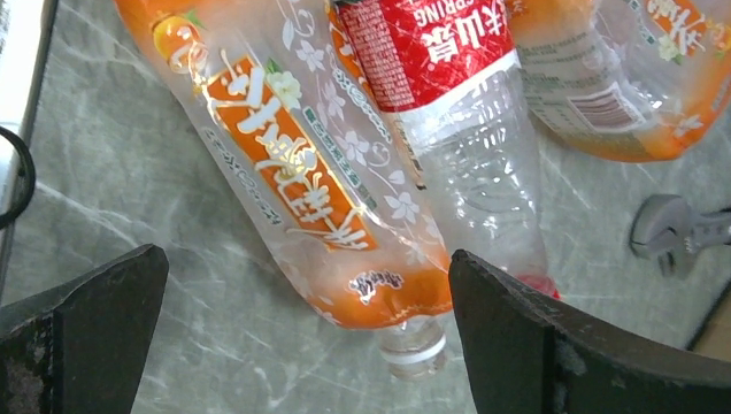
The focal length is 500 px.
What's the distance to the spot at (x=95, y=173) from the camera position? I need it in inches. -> Roughly 7.0 inches.
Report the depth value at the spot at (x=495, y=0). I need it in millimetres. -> Roughly 192 millimetres.
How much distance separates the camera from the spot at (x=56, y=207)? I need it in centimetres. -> Roughly 17.2 centimetres.
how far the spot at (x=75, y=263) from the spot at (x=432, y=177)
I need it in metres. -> Roughly 0.141 metres.
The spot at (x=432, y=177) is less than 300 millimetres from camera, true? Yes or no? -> Yes.
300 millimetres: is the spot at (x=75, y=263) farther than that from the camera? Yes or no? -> No.
